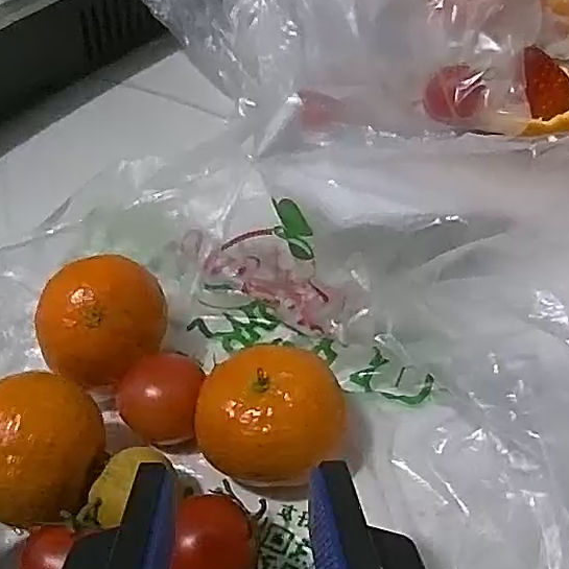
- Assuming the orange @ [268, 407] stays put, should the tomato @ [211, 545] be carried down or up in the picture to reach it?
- up
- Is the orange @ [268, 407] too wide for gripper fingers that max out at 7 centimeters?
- no
